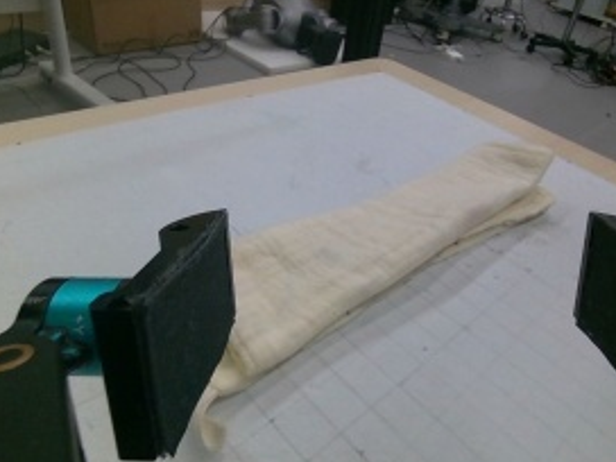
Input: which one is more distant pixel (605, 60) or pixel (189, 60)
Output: Pixel (605, 60)
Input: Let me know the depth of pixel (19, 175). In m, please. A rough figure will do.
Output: ~0.3 m
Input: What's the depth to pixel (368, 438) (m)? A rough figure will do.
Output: ~0.2 m
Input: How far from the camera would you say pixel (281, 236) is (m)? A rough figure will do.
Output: ~0.3 m
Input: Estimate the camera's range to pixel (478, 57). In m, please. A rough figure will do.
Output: ~3.1 m
